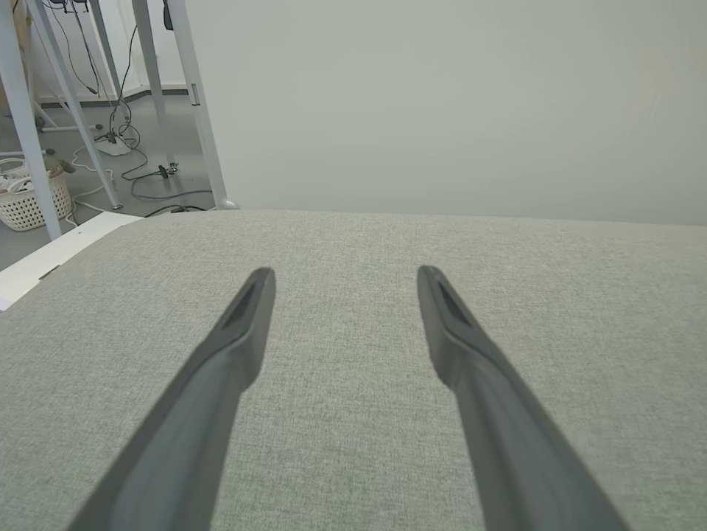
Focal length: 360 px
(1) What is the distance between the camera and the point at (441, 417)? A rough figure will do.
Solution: Depth: 20 cm.
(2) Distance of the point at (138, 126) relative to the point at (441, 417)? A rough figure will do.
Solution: About 238 cm apart.
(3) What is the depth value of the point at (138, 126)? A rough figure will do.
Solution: The depth is 199 cm.
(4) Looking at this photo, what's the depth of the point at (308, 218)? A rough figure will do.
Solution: Depth: 39 cm.
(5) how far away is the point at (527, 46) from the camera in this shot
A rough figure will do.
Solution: I'd say 48 cm.
